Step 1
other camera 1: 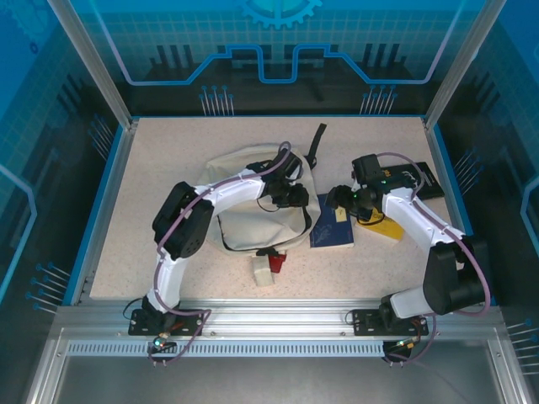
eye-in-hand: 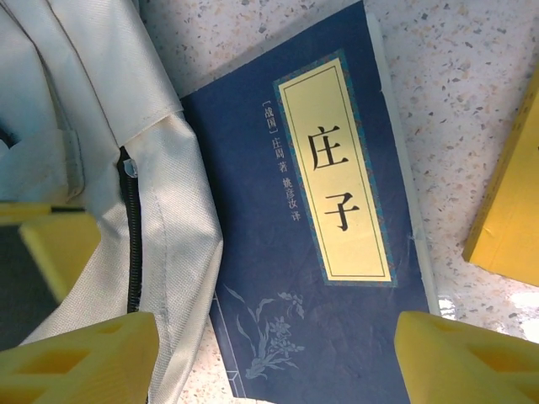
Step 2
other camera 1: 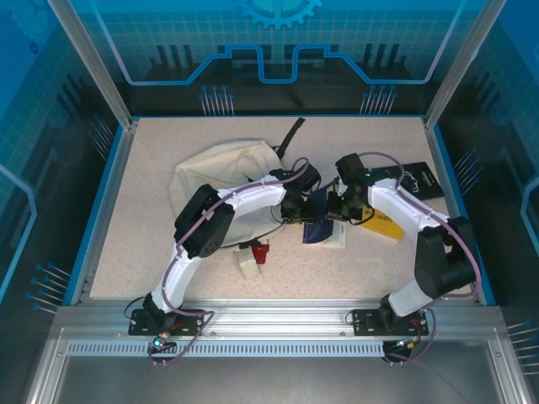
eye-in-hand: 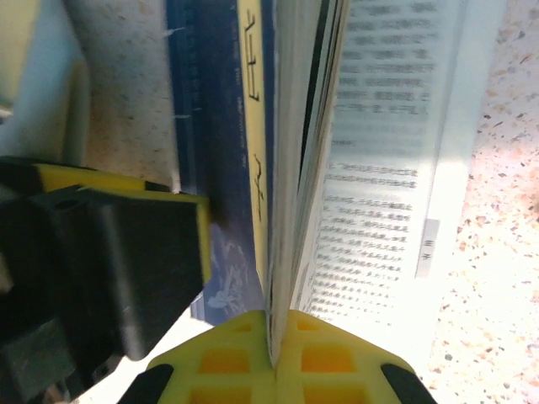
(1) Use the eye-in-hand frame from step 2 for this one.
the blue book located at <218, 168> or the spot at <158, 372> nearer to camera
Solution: The spot at <158, 372>.
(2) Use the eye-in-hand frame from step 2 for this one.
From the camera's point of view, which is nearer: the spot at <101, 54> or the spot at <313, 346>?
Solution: The spot at <313, 346>.
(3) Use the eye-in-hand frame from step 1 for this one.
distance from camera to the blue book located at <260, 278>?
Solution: 0.178 m.
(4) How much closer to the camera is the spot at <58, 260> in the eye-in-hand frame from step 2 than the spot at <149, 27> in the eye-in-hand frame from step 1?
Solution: 0.099 m.
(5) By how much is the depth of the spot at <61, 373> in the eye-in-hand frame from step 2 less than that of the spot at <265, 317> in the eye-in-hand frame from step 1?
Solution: 0.095 m.
